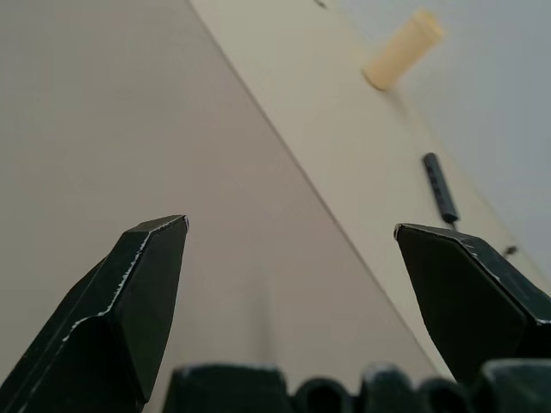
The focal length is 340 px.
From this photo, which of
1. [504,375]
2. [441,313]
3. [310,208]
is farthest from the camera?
[310,208]

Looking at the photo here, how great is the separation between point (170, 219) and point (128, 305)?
0.037m

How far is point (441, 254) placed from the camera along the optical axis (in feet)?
0.257

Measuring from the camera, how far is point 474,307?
0.067 meters

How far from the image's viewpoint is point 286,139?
325 millimetres

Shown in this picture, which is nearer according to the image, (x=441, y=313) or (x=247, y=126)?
(x=441, y=313)

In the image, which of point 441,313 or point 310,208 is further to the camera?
point 310,208

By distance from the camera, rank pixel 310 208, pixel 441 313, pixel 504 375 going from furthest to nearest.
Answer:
pixel 310 208 → pixel 441 313 → pixel 504 375

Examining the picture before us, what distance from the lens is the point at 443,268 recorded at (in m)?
0.077

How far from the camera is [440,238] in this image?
79 mm

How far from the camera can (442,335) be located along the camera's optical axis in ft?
0.258

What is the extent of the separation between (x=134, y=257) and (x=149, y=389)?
0.087 feet

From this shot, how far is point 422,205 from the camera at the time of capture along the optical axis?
431 millimetres

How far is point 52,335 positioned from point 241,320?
140 millimetres

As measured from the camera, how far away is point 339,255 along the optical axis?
28.1 cm

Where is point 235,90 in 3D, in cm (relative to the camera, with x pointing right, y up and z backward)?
(-3.3, 10.7, -32.1)

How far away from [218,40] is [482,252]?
0.343m

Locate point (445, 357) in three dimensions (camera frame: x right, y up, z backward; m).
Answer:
(0.040, -0.035, -0.077)

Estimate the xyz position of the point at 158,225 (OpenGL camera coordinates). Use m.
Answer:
(-0.027, -0.005, -0.082)

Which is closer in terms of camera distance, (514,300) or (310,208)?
(514,300)

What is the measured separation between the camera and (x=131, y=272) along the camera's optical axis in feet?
0.208

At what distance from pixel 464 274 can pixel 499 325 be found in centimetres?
1.2

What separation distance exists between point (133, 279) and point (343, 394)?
0.042 metres
